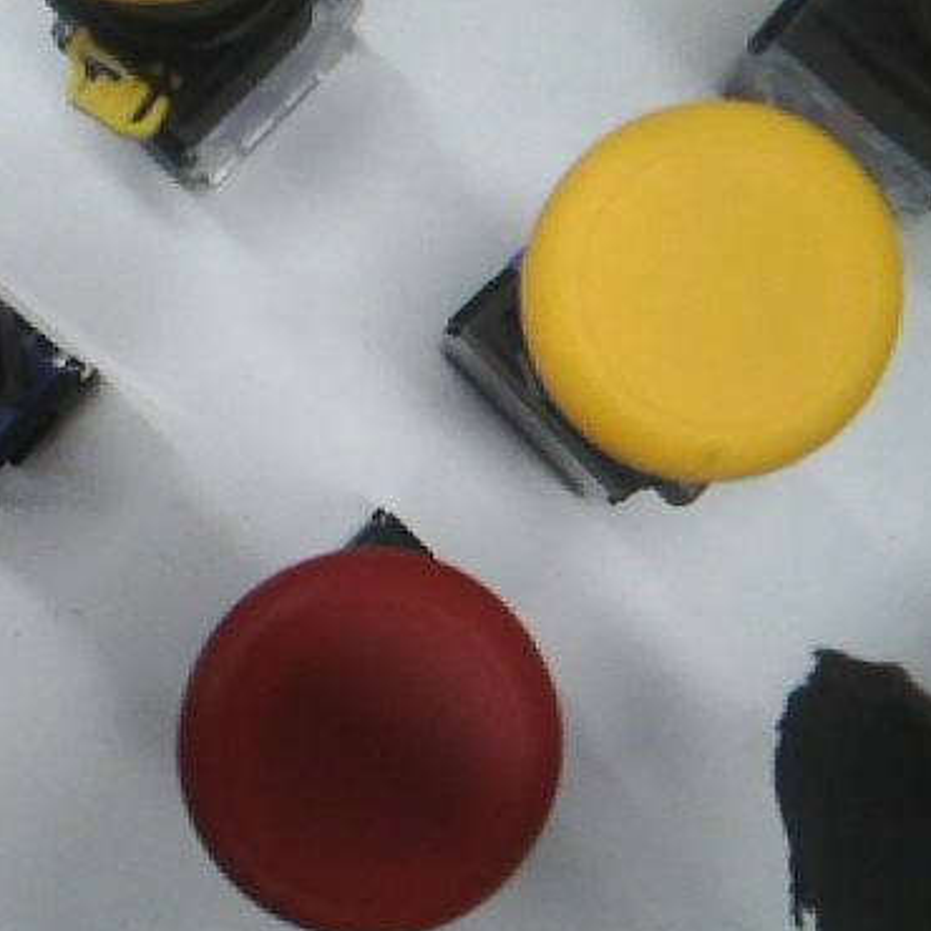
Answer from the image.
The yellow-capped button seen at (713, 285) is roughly 3.9 cm across.
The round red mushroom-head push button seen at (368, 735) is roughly 3.8 cm across.
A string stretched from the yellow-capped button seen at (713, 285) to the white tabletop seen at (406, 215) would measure 8.4 cm.
